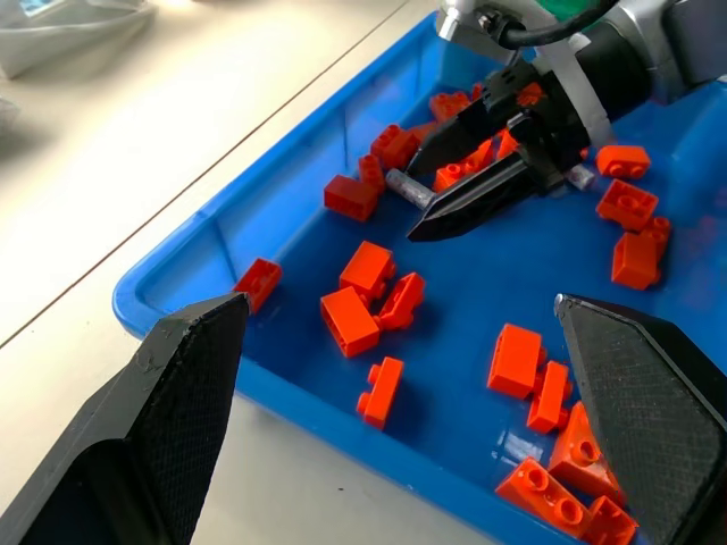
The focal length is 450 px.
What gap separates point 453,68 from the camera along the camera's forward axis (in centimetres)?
37.4

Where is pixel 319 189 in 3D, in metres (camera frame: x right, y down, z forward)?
(-0.026, -0.051, 0.267)

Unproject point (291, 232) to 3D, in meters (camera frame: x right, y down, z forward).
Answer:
(-0.041, -0.024, 0.258)

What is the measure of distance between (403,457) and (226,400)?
75 mm

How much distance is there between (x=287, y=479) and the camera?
0.606ft

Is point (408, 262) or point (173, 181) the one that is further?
point (173, 181)

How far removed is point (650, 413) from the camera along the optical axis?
67mm

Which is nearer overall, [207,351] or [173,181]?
[207,351]

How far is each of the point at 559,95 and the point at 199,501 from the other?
0.220m

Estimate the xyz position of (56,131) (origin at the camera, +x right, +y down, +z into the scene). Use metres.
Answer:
(-0.219, -0.102, 0.315)

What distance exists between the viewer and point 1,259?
239 millimetres

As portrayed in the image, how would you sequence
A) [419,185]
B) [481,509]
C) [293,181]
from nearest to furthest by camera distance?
[481,509] < [293,181] < [419,185]

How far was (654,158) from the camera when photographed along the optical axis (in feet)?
1.097

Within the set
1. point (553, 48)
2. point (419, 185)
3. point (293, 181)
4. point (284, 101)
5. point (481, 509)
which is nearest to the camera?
point (481, 509)

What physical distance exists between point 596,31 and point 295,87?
231 mm

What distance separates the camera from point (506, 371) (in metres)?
0.201

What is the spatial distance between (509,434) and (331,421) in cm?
9.5

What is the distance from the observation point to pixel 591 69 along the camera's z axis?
20.6cm

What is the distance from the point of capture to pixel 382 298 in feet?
0.776

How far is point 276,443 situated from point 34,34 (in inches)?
14.19

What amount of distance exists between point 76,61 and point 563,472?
0.455 meters

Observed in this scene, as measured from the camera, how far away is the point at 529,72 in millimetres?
223

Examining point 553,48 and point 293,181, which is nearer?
point 553,48
